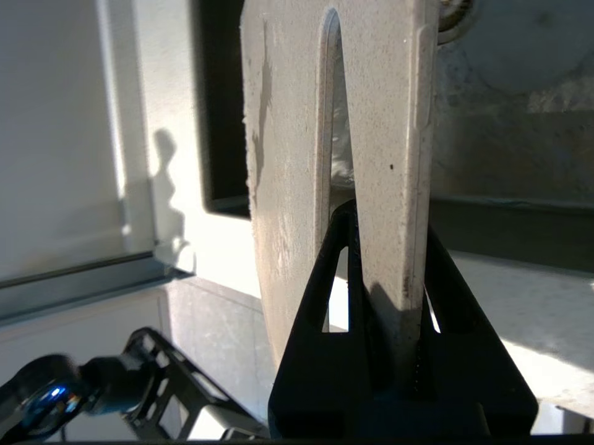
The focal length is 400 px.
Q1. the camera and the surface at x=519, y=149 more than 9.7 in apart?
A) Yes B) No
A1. A

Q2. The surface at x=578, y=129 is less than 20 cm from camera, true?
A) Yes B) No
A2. B

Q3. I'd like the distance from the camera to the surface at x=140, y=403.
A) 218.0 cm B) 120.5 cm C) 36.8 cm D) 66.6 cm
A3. D

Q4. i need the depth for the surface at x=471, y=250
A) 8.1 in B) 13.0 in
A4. B

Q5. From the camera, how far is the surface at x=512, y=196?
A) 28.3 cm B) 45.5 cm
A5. B

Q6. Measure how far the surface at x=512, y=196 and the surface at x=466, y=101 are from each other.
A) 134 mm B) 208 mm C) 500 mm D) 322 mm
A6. A

